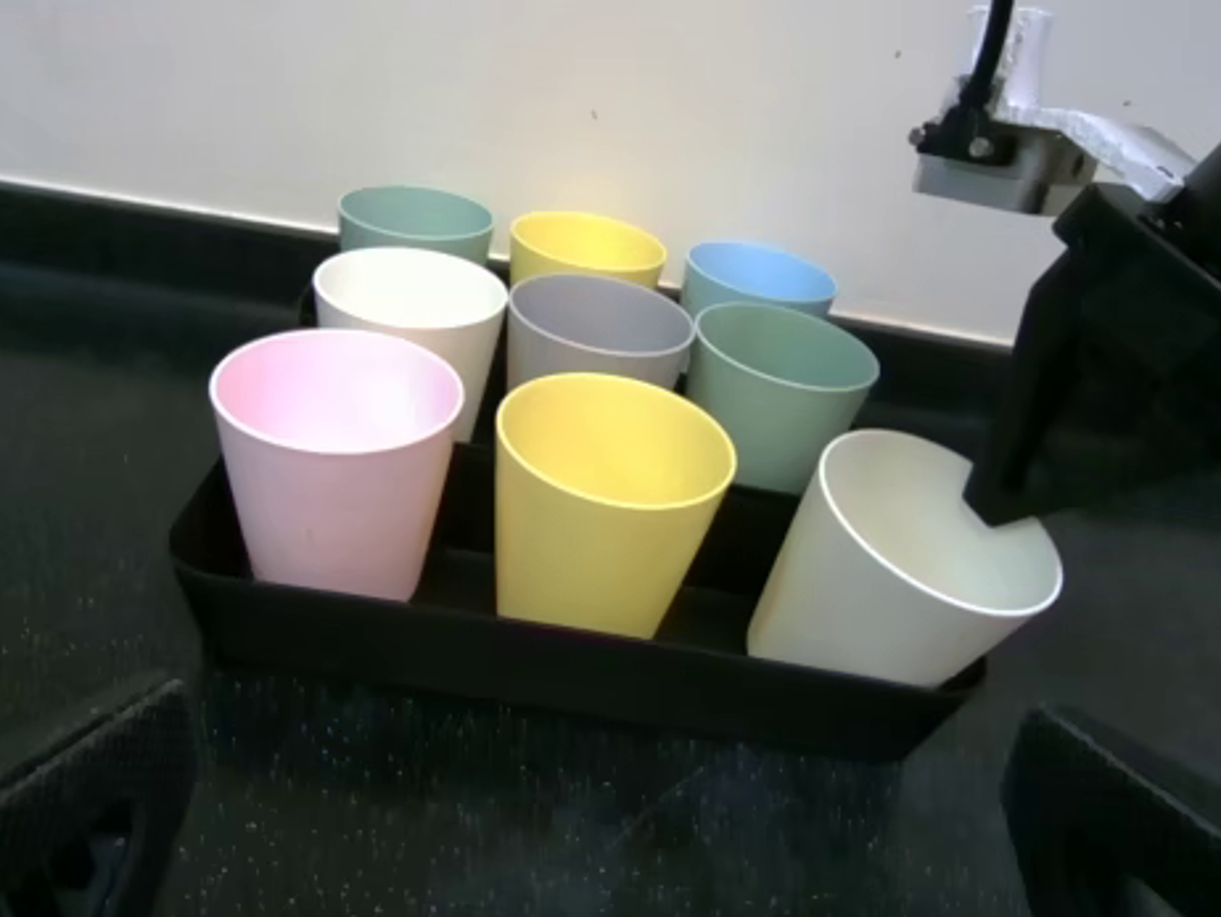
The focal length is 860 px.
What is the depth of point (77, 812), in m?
0.076
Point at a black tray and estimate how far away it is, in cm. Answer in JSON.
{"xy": [519, 661], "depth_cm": 27.8}
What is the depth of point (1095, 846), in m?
0.082
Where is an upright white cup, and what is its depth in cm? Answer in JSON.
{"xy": [410, 289], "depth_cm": 37.5}
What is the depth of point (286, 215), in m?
0.511
